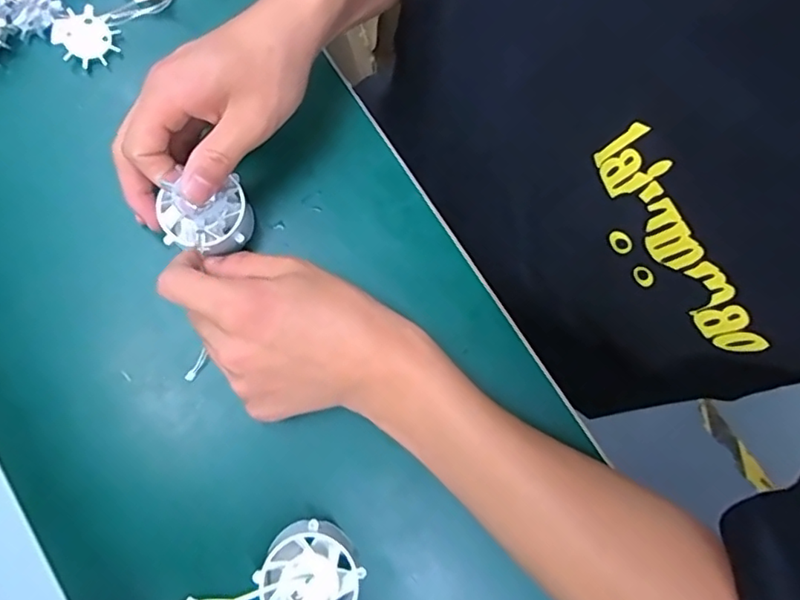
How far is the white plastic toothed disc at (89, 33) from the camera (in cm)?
38.4
